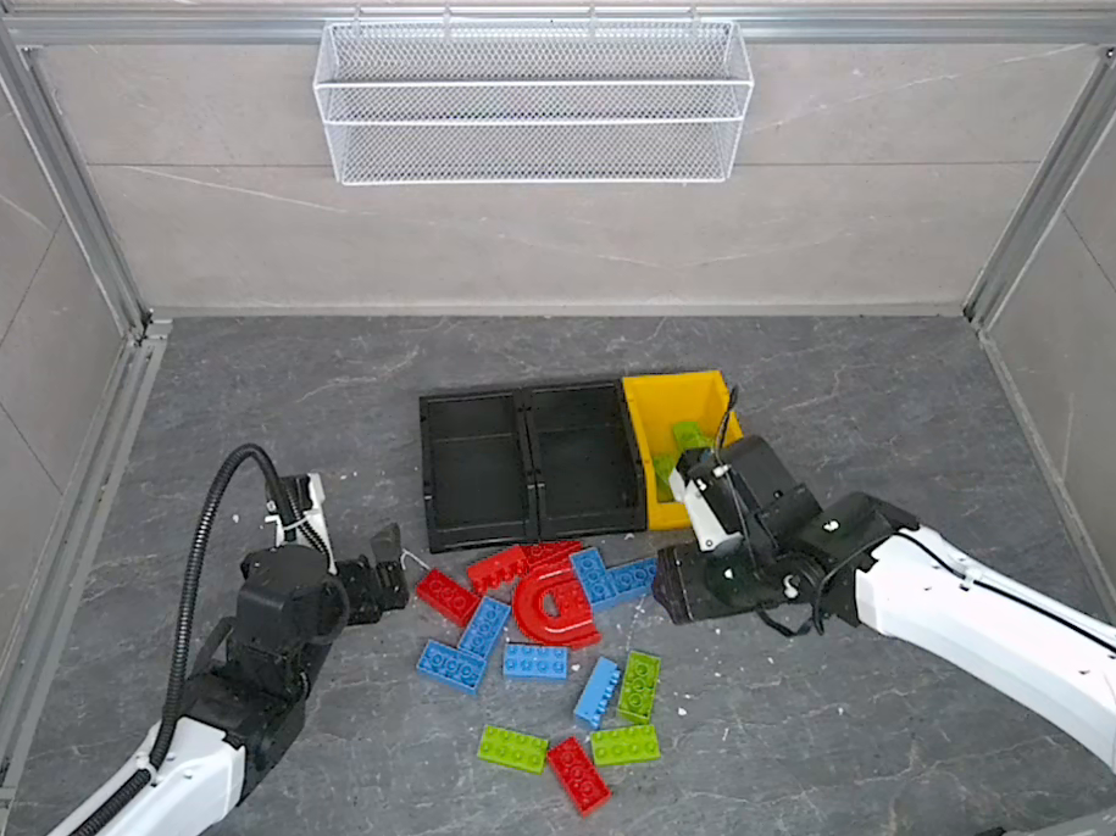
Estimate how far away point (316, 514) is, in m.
0.760
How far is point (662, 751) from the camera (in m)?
0.854
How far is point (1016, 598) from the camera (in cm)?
52.2
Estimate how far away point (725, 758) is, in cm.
85.7
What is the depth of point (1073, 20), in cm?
93.2
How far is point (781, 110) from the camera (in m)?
1.030
